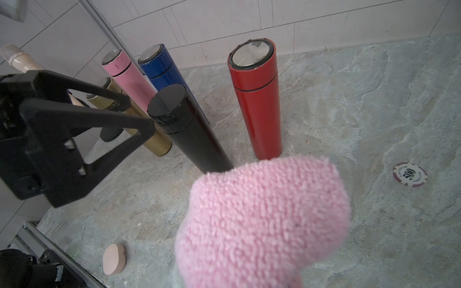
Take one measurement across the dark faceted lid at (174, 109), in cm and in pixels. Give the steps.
True size ≈ 6.7 cm
Edges: (158, 91), (188, 124)
Size in the image = sqrt((188 - 158)^2 + (124 - 91)^2) = 45 px
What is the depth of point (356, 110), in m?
0.36
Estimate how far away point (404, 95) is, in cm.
34.2
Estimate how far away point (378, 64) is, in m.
0.40
